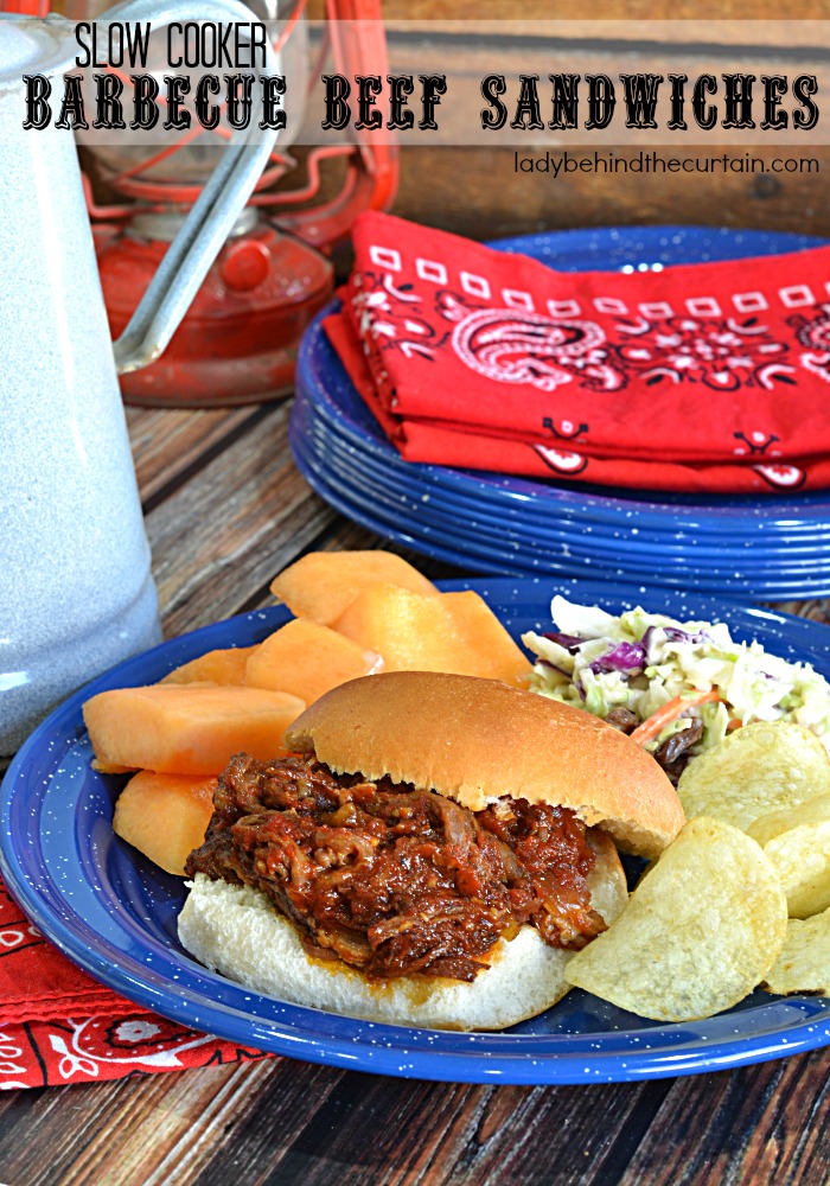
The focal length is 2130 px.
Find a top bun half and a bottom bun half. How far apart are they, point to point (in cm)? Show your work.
Top bun half: pixel (492, 750), depth ≈ 56.9 cm
Bottom bun half: pixel (400, 1001), depth ≈ 55.1 cm
Offset across the image ≈ 6.8 cm
Depth offset = 56.9 - 55.1 = 1.8 cm
Distance = sqrt(offset across the image^2 + depth offset^2) = sqrt(6.8^2 + 1.8^2) = 7.0 cm
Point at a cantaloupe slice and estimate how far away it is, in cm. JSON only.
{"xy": [186, 726], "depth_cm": 61.2}
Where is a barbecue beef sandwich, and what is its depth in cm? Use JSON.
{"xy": [425, 853], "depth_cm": 56.0}
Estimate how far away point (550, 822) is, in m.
0.580
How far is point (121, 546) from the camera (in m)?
0.663
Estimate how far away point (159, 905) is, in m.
0.599
